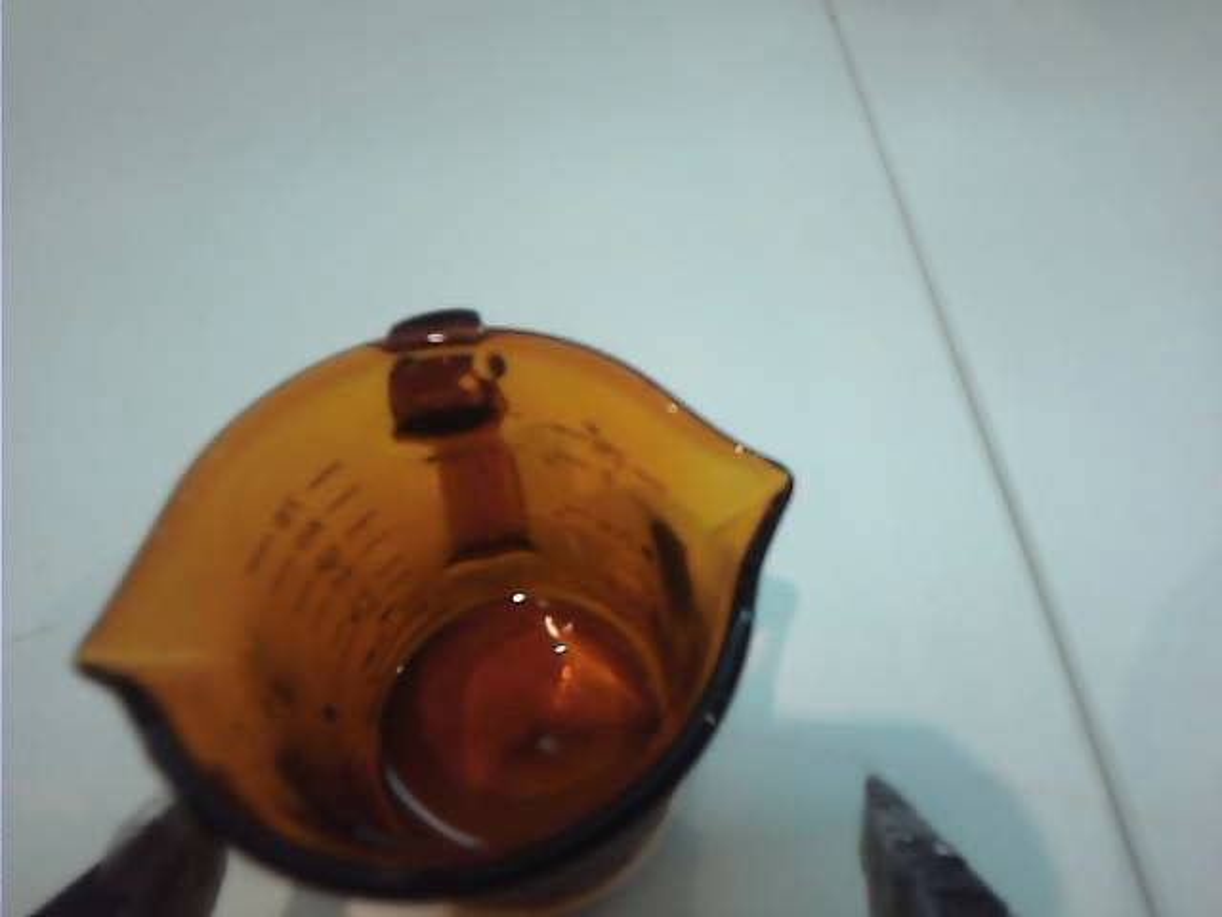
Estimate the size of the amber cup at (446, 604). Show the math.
Actual span ≈ 6.0 cm
Opposite edges: (288, 872), (598, 351)
Span in the image = √((598 - 288)² + (872 - 351)²) = 606 px
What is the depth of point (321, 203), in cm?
20.2
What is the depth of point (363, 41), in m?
0.238
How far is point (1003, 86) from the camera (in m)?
0.222
